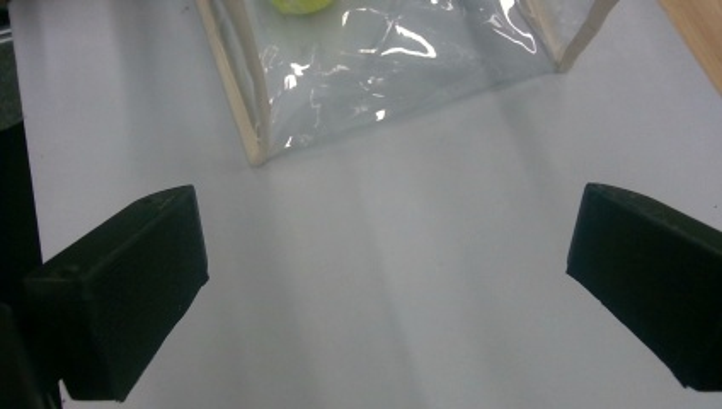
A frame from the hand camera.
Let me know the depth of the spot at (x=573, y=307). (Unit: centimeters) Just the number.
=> 23.9
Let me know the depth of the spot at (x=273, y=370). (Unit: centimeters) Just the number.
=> 22.8
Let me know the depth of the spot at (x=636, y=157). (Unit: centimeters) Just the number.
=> 26.6
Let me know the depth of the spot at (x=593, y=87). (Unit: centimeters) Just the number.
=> 28.0
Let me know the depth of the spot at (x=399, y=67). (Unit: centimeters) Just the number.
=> 28.2
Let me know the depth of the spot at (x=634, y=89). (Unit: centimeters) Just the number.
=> 28.0
